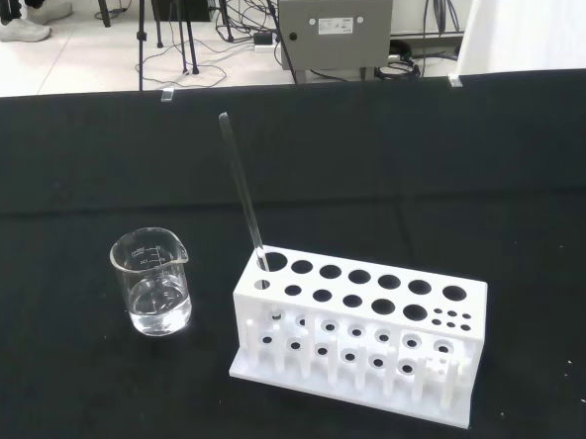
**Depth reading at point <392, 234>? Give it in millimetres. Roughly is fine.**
~758 millimetres.

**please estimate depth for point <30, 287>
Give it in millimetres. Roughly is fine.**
~702 millimetres.

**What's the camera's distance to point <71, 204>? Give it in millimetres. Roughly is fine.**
~821 millimetres.

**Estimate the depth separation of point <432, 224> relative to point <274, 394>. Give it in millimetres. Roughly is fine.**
~188 millimetres.

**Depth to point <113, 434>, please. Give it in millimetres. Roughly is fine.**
~555 millimetres.

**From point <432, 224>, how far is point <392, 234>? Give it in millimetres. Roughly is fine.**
~56 millimetres.

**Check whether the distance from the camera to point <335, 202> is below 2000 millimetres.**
Yes.

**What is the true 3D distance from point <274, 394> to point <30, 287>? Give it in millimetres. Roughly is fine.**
~321 millimetres.

